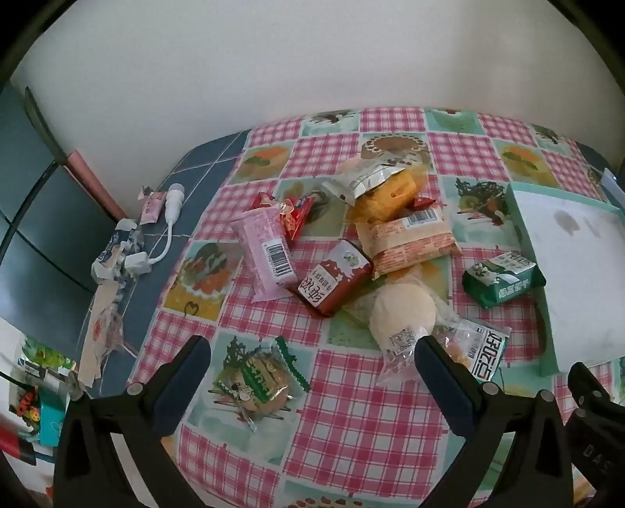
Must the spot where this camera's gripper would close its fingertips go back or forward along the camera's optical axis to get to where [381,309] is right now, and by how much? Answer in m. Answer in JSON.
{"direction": "forward", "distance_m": 0.052}

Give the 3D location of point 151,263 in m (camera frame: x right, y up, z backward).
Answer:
(-0.282, 0.008, -0.357)

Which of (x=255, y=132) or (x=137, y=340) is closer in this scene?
(x=137, y=340)

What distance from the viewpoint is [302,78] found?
1.376ft

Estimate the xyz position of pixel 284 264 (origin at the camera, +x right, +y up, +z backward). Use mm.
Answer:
(-27, 4, -242)

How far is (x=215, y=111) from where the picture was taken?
53.5cm

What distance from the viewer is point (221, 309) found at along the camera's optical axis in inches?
10.69

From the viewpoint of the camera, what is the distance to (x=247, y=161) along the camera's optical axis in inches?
17.61

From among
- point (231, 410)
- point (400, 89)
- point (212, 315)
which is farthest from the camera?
point (400, 89)

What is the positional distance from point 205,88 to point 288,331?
655 millimetres

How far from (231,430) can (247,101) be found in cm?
67.2

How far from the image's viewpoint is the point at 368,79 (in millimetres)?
385

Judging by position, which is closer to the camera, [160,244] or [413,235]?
[413,235]

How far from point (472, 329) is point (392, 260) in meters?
0.10

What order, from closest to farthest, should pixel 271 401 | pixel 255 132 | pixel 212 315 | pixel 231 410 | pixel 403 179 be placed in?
pixel 271 401, pixel 231 410, pixel 403 179, pixel 212 315, pixel 255 132

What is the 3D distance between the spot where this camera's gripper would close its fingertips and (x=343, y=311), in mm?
104

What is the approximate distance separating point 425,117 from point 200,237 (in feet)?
1.51

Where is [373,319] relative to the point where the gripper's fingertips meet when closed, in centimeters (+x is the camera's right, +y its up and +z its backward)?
(5.1, -0.7, -5.9)

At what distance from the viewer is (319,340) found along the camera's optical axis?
8.69 inches

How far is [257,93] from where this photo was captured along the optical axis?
0.47 metres

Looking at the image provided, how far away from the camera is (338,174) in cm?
29.6

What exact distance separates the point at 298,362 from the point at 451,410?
0.551 ft

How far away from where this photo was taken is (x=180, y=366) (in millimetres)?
75

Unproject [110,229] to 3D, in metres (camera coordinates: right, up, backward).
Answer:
(-1.192, 0.232, -1.039)

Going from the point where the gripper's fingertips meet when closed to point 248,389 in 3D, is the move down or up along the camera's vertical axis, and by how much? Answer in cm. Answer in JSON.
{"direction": "down", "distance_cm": 7.1}

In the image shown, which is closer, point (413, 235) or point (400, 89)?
point (413, 235)

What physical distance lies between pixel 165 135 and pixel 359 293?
84.1 centimetres
